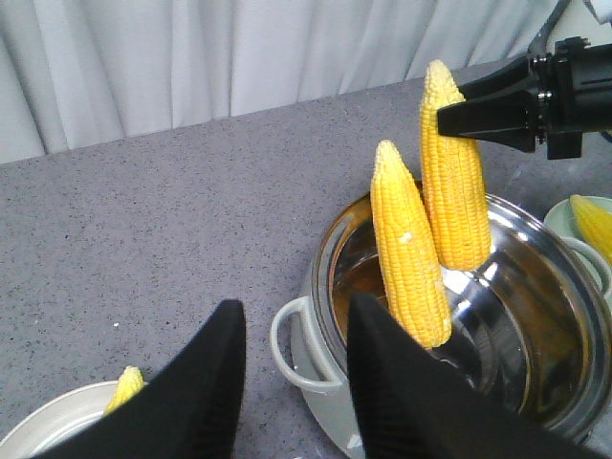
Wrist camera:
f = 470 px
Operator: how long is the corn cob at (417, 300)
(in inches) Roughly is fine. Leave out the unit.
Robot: 7
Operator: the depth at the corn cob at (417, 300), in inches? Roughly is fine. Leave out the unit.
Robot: 16
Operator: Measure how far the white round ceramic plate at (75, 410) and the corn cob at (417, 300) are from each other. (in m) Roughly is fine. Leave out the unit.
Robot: 0.29
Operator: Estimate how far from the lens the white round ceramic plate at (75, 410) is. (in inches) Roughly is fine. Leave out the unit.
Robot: 15
